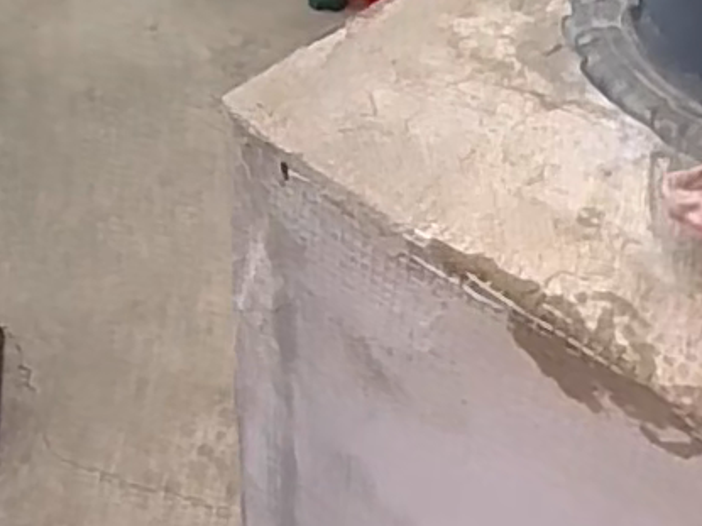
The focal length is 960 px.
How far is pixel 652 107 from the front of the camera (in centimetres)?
38.7

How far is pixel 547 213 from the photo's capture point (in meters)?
0.347

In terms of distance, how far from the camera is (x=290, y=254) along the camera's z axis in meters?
0.398

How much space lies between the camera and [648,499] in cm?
33.1

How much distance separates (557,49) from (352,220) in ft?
0.414

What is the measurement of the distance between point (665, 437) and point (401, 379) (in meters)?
0.118

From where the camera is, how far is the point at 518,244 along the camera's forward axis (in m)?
0.338

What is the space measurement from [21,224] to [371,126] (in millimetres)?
1769

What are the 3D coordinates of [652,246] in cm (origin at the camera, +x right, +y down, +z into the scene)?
(10.4, -0.6, 33.7)

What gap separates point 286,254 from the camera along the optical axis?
399 mm

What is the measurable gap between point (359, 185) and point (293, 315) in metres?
0.098

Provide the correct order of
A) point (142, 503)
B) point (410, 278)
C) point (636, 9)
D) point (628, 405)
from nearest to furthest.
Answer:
1. point (628, 405)
2. point (410, 278)
3. point (636, 9)
4. point (142, 503)

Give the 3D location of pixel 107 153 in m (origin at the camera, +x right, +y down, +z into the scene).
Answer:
(-0.551, -0.247, 2.156)

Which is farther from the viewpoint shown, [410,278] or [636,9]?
[636,9]

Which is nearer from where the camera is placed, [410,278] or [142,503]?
[410,278]

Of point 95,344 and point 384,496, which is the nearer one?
point 384,496

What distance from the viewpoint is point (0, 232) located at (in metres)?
1.971

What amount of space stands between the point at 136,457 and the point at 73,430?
135mm

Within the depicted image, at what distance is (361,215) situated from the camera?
34.8 cm

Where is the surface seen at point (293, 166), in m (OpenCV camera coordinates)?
(-0.022, -0.036, 0.361)

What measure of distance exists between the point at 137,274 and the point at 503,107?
160.0 centimetres

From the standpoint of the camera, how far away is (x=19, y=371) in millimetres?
1750

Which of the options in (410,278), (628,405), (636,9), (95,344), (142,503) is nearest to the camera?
(628,405)
